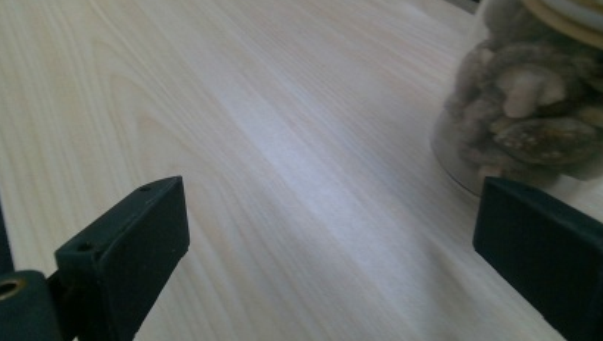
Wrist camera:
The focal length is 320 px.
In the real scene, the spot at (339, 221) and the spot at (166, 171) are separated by 82 mm, point to point.
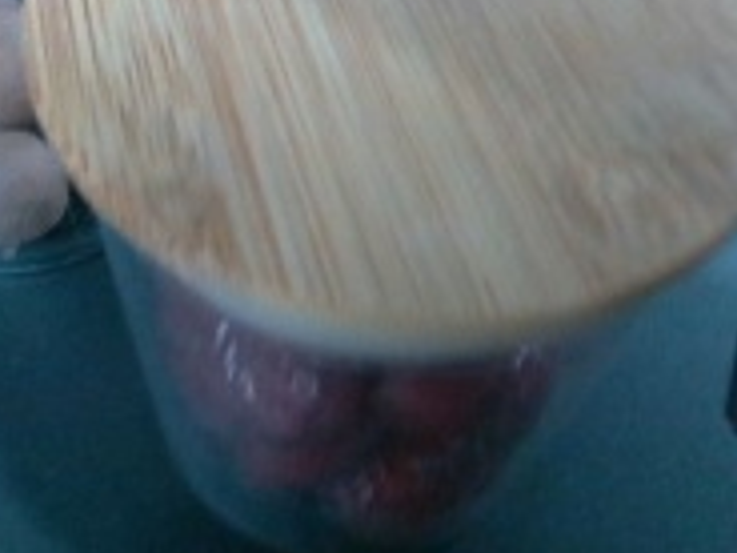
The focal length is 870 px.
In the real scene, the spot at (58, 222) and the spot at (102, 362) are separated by 26 mm, point to point.
